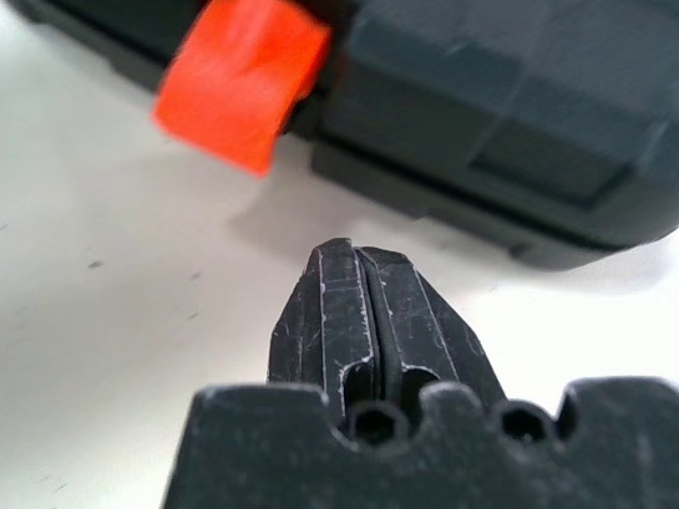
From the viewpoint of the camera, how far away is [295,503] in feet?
0.141

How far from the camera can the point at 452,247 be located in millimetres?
157

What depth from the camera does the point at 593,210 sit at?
0.120 m

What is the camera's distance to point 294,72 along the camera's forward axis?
107 millimetres

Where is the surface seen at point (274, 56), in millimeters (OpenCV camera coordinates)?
(-14, -44, 107)

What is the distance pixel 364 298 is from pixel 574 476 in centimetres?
3.6

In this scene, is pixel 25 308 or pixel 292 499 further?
pixel 25 308

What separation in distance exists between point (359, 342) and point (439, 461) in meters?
0.020

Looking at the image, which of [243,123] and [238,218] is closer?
[243,123]

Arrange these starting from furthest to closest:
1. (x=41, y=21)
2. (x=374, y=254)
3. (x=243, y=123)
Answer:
1. (x=41, y=21)
2. (x=243, y=123)
3. (x=374, y=254)

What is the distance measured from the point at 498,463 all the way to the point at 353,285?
34mm

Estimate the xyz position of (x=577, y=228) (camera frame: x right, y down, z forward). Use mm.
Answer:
(60, -7, 127)

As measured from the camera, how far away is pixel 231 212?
0.506ft

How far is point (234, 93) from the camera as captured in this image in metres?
0.106

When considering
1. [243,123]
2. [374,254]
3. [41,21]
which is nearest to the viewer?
[374,254]

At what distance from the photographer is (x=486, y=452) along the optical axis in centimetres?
4.9

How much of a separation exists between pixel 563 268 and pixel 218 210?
0.108 metres

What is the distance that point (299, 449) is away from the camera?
0.156ft

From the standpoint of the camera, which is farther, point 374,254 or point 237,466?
point 374,254

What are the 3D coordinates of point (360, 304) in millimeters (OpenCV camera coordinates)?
(3, 7, 72)

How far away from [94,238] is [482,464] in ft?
0.450

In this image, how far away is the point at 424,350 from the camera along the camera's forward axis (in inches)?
2.55

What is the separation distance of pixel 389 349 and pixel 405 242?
0.092 metres
